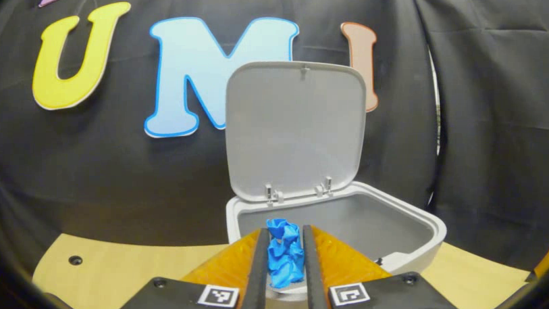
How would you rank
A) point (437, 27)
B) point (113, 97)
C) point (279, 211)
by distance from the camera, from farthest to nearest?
point (437, 27) > point (113, 97) > point (279, 211)

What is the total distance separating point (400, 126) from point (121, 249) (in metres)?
1.13

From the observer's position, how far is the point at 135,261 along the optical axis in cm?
45.0

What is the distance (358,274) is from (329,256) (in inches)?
0.96

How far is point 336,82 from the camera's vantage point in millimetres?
310

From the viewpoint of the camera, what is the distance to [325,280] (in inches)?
3.10

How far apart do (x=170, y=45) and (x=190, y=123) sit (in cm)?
24.1

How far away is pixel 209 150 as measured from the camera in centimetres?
54.4

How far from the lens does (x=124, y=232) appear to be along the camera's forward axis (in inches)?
20.13

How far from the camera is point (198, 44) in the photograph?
0.47 m

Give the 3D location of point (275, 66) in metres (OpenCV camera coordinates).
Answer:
(0.000, -0.138, 0.277)

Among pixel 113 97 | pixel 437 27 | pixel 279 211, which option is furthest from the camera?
pixel 437 27

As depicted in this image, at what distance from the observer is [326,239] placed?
12.7 cm

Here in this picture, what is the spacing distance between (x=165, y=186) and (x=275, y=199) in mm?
367

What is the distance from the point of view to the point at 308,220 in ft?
1.10

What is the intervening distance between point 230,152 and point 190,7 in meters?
0.52

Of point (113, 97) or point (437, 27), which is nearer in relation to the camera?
point (113, 97)

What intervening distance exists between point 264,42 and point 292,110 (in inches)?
14.68

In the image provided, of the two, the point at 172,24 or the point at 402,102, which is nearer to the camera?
the point at 172,24

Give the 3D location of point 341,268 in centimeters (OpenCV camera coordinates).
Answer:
(3.2, 6.4, 8.9)

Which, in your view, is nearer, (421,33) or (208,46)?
(208,46)

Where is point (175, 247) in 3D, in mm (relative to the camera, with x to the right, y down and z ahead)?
(-299, 329, 553)

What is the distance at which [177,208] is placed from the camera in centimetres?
55.5
